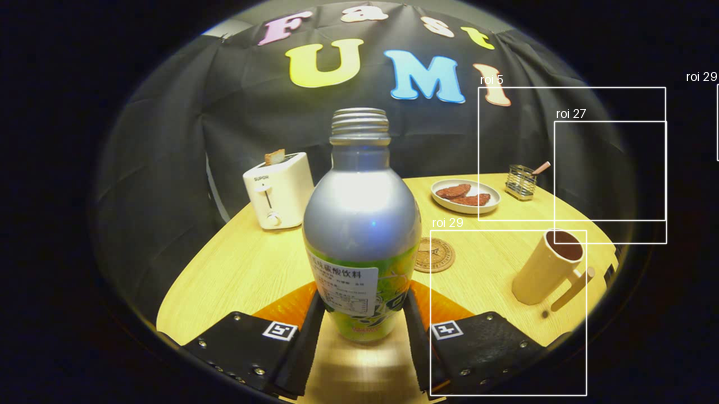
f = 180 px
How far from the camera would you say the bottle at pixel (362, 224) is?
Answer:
7 cm
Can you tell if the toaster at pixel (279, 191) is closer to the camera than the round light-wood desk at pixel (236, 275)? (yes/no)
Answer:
no
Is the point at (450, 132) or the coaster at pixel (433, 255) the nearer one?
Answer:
the coaster at pixel (433, 255)
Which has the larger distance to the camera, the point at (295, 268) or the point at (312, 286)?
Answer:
the point at (295, 268)
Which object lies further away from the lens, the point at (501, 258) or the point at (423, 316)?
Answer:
the point at (501, 258)
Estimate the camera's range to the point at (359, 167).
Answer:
8 cm
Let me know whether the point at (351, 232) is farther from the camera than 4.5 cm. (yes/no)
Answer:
yes
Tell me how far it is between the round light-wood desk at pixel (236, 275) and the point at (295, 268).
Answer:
13 cm
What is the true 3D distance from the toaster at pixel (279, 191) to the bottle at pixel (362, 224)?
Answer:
33 cm
